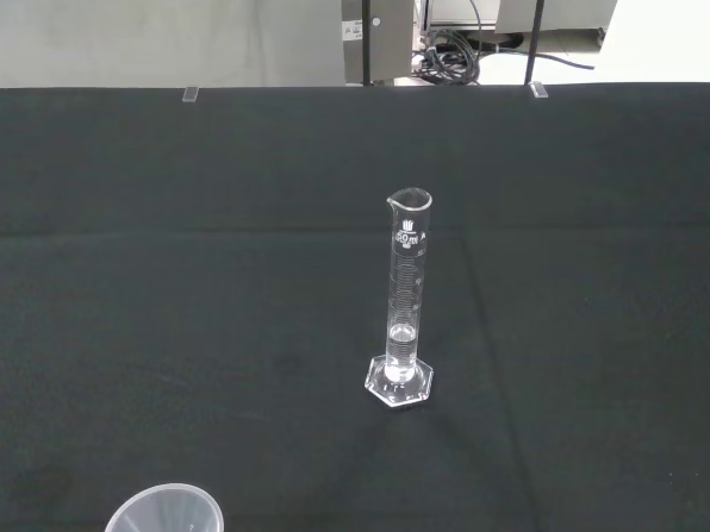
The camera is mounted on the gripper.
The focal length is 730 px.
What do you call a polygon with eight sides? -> An octagon
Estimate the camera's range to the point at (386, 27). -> Looks like 87.7 inches.
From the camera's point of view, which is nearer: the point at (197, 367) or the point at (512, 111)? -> The point at (197, 367).
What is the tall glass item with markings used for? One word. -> Measuring
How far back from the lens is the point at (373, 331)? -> Looks like 27.1 inches.
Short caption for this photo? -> Graduated cylinder on a black cloth
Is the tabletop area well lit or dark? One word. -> Well-lit
